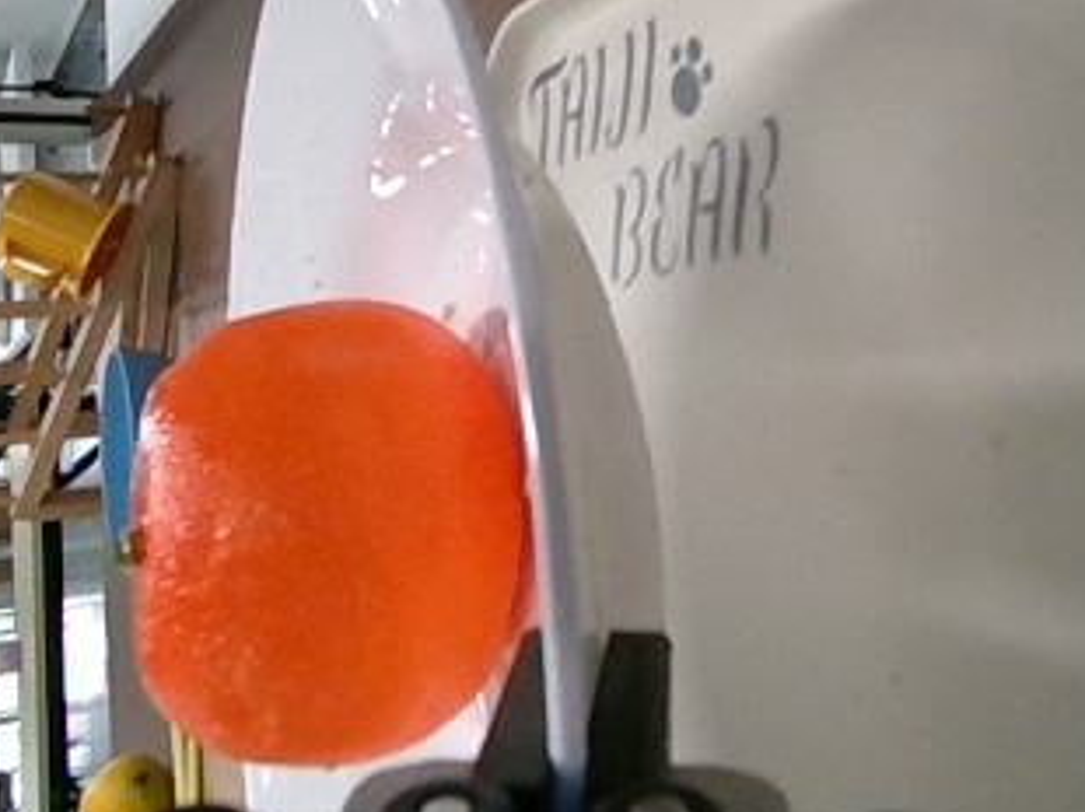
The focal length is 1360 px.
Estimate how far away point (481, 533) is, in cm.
18.0
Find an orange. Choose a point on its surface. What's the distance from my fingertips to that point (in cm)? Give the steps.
Where the fingertips would meet: at (598, 715), depth ≈ 16.4 cm
Orange: at (334, 516), depth ≈ 17.2 cm
Ahead = object depth - fingertip depth = 17.2 - 16.4 = 0.8 cm
Right of the fingertips ≈ -3.4 cm
Down from the fingertips ≈ -2.2 cm
Straight-line distance = √(ahead² + right² + down²) = √(0.8² + (-3.4)² + (-2.2)²) = 4.1 cm
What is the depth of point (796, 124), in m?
0.296
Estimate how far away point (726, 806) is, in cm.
12.9
